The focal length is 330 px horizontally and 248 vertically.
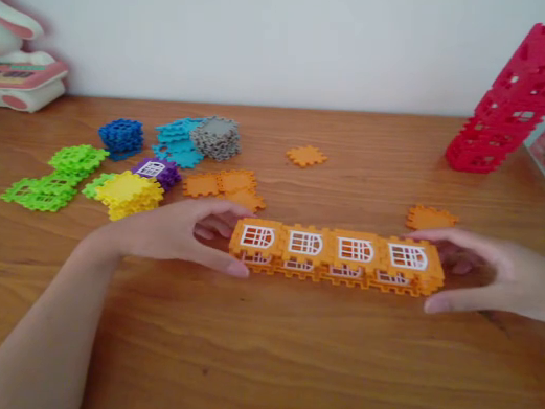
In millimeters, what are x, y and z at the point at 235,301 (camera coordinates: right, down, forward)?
(-40, 124, 354)

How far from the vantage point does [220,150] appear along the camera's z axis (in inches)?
19.01

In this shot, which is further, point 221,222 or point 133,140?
point 133,140

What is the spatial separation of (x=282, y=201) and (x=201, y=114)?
1.072 ft

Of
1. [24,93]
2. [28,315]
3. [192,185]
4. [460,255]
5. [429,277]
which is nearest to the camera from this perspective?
[28,315]

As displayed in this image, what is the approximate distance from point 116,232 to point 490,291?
0.313 meters

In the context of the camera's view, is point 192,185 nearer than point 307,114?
Yes

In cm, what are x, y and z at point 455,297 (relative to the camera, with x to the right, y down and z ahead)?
(14.6, 9.5, 30.3)

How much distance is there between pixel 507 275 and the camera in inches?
11.78

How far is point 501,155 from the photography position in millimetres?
465

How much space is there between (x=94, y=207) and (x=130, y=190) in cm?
10.0

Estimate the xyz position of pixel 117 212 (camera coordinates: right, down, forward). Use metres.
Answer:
(-0.179, 0.012, 0.368)

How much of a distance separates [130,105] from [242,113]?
0.249 m

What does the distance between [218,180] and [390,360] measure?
1.026 ft

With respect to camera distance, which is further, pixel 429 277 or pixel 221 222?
pixel 221 222

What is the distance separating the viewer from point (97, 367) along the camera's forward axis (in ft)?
0.995

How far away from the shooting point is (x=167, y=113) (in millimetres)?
618

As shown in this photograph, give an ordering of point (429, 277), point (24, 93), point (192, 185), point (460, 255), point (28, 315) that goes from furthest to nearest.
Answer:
point (24, 93) → point (192, 185) → point (460, 255) → point (429, 277) → point (28, 315)

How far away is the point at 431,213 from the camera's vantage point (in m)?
0.438

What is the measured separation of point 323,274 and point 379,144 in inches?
12.05

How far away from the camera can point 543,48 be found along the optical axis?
0.341 metres

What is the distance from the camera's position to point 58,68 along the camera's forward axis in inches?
21.24

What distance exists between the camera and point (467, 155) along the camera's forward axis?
0.479 metres
